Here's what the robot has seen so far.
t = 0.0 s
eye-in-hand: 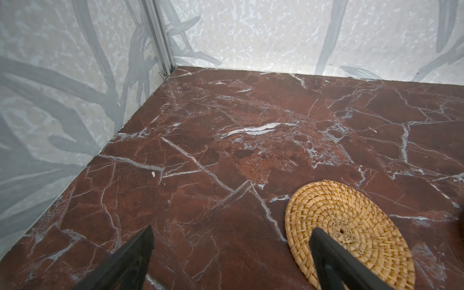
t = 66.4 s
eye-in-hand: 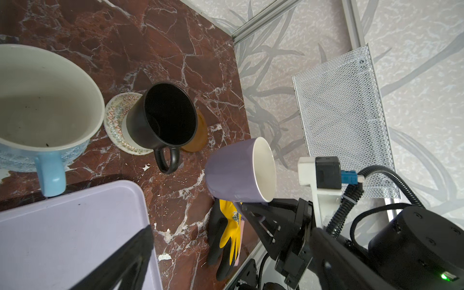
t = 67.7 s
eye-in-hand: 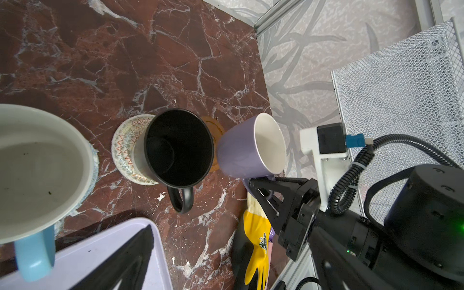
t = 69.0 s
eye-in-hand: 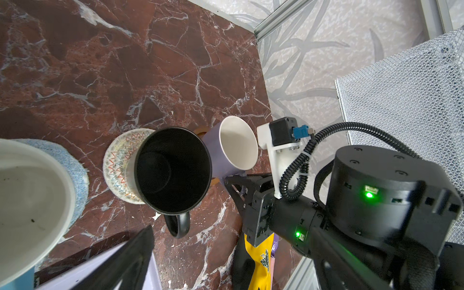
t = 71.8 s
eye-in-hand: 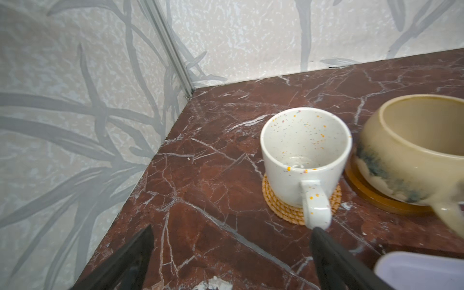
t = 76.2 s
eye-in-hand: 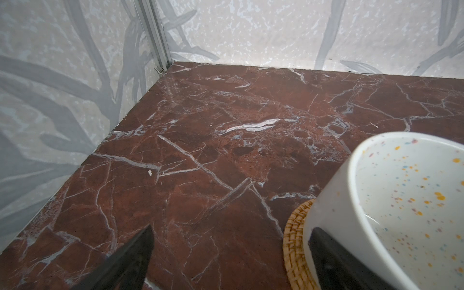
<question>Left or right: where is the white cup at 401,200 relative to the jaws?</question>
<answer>right</answer>
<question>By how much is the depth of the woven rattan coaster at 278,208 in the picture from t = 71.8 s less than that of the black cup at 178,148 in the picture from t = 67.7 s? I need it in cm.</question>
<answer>4.4 centimeters</answer>
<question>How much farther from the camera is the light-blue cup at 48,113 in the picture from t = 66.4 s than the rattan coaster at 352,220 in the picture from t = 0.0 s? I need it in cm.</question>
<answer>4.4 centimeters</answer>
